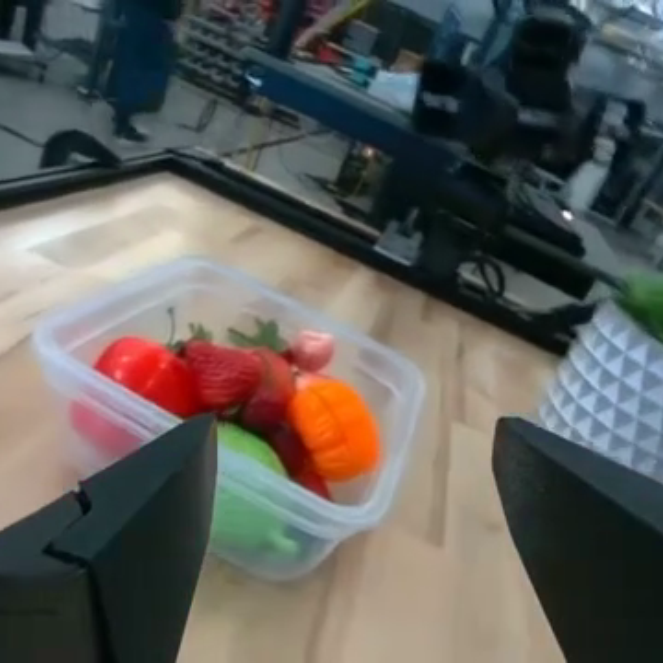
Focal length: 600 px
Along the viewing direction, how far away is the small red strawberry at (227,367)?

11.4 in

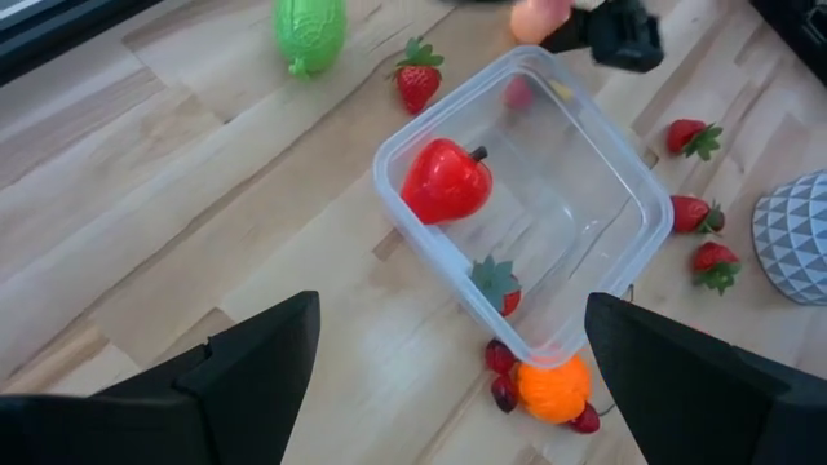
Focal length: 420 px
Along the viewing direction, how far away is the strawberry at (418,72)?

12.3 in

